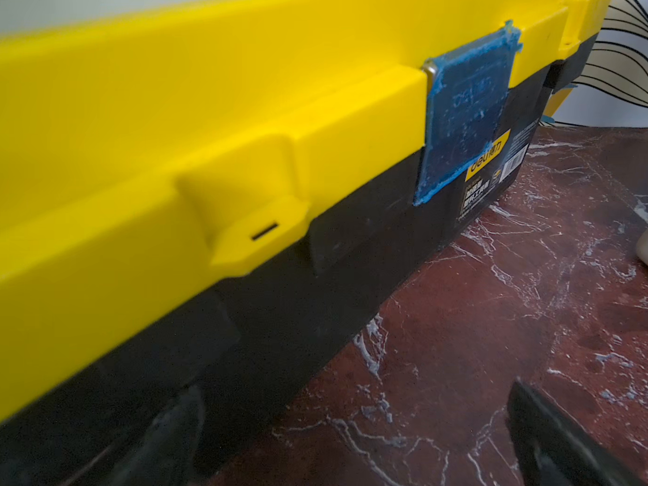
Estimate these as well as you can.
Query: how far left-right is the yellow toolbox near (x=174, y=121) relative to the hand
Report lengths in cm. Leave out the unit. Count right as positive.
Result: -4
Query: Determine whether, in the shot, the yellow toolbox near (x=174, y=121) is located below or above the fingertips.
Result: above
